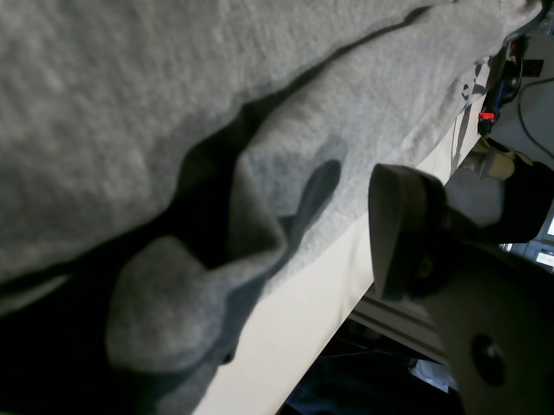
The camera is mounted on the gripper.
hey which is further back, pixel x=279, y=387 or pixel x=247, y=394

pixel x=279, y=387

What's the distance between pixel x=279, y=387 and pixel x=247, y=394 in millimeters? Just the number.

34

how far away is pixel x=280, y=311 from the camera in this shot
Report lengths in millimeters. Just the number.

176

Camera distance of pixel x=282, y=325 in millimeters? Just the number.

182

